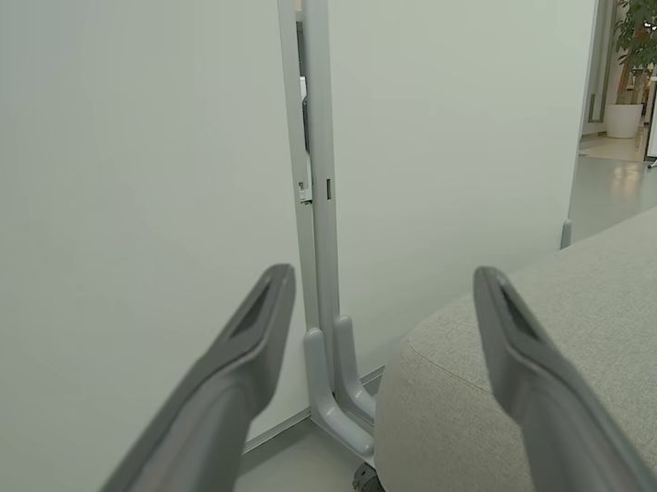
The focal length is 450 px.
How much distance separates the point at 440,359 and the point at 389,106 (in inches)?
17.95

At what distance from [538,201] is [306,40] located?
2.610 ft

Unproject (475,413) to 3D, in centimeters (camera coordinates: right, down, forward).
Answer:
(15.4, 17.6, 45.5)

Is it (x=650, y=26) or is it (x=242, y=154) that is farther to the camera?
(x=650, y=26)

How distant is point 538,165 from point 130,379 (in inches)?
40.25

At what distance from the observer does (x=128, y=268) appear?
579 millimetres

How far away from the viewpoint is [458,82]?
34.00 inches

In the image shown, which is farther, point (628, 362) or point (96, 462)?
point (96, 462)

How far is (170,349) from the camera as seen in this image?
0.636 meters

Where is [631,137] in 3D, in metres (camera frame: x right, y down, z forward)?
(2.843, -1.029, 3.982)

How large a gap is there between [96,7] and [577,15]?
42.81 inches

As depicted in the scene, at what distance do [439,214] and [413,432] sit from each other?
512mm

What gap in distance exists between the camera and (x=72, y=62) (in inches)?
19.51

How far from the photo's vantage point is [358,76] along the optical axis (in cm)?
72.4

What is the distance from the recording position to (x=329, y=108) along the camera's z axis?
710 millimetres

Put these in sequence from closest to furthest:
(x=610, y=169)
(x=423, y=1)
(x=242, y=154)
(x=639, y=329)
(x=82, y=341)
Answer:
(x=639, y=329), (x=82, y=341), (x=242, y=154), (x=423, y=1), (x=610, y=169)

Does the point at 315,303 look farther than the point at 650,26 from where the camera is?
No

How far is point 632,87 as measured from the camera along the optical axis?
12.822 ft

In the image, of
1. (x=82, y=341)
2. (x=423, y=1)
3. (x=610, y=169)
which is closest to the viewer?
(x=82, y=341)

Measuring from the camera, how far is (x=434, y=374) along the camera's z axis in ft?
1.677

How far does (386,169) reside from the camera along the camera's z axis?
809 mm

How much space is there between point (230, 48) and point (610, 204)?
97.26 inches

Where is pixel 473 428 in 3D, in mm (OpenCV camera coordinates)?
(151, 190, 452)
